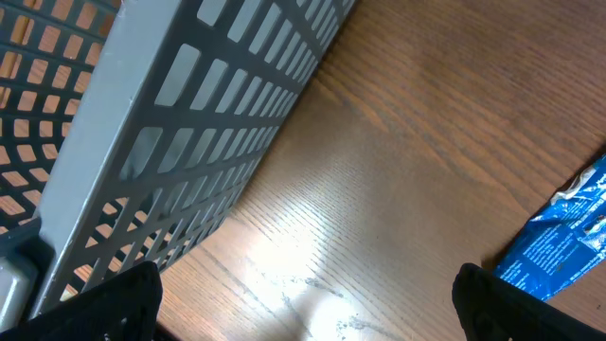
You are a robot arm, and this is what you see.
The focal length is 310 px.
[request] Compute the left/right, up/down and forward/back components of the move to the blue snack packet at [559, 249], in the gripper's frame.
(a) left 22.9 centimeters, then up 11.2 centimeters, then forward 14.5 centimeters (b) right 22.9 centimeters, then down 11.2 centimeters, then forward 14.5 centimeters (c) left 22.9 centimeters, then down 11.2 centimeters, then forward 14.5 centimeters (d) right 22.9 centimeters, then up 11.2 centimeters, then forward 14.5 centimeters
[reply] b
